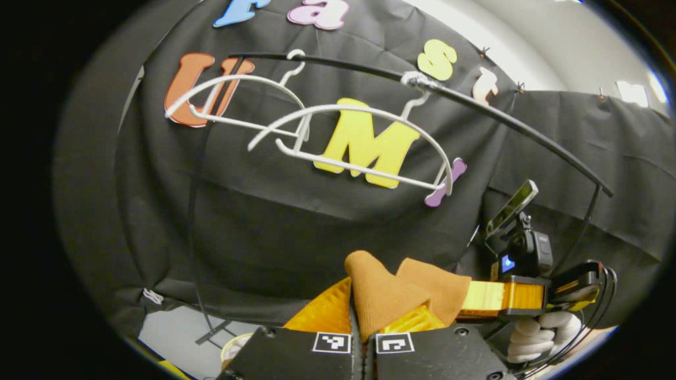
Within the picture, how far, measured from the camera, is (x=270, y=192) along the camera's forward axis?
667mm

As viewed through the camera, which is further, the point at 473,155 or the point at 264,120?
the point at 473,155

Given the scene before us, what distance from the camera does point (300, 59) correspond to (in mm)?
304

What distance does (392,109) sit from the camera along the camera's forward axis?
2.226 feet

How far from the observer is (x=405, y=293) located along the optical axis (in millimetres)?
99

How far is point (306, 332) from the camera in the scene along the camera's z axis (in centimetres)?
6.7

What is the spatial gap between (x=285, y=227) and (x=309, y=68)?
61.5 cm

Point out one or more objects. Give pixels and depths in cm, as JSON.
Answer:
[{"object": "brown garment", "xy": [401, 293], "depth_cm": 9.9}]

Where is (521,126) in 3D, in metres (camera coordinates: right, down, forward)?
(0.201, -0.082, 0.156)

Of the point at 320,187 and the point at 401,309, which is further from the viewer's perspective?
the point at 320,187

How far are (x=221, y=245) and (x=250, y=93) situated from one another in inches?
24.03

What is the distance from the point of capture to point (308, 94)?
613 millimetres

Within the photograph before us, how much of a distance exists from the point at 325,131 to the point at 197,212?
0.566 meters

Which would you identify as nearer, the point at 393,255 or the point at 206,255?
the point at 206,255

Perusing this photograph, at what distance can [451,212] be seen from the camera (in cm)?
84.3

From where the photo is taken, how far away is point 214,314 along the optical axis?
74.4 centimetres

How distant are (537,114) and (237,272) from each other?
1.694 m

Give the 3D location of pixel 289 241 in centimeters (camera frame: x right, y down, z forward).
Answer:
(-18.0, 20.8, 72.3)
